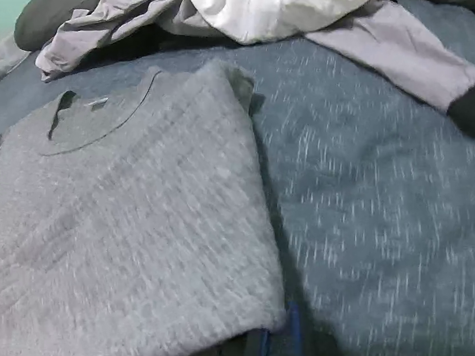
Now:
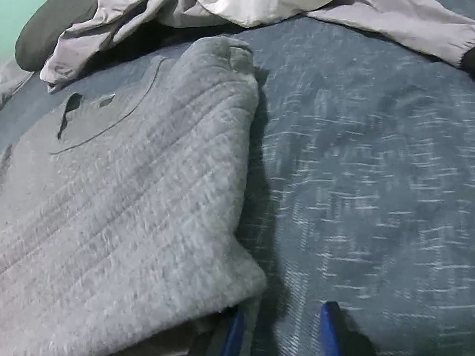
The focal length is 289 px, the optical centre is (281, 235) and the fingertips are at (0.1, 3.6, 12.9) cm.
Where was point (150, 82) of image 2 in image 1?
[143, 93]
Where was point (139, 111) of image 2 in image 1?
[132, 124]
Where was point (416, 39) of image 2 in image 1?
[408, 79]
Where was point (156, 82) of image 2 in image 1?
[149, 95]
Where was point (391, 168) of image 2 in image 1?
[360, 220]
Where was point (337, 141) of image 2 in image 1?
[314, 187]
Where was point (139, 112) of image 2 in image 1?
[131, 125]
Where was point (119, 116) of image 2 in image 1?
[111, 126]
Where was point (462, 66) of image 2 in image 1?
[448, 113]
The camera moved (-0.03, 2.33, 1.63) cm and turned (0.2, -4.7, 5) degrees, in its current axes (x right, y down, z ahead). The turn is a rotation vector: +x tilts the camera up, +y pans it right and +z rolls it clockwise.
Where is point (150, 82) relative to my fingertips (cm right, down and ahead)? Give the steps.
Same point in image 1: (143, 93)
Lens distortion: too large to triangulate
Depth ~ 22.9 cm
Right of the camera ~ -12.7 cm
Down from the camera ~ -14.8 cm
Offset = (right, down, depth) - fingertips = (-12.7, -14.8, 22.9) - (0.1, 3.6, 12.9) = (-12.8, -18.4, 10.0) cm
Between the fingers? no
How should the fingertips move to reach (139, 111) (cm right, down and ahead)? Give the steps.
Same point in image 1: (132, 124)
Lens distortion: too large to triangulate
Depth ~ 21.3 cm
Right of the camera ~ -12.4 cm
Down from the camera ~ -10.9 cm
Offset = (right, down, depth) - fingertips = (-12.4, -10.9, 21.3) - (0.1, 3.6, 12.9) = (-12.5, -14.5, 8.4) cm
Between the fingers? no
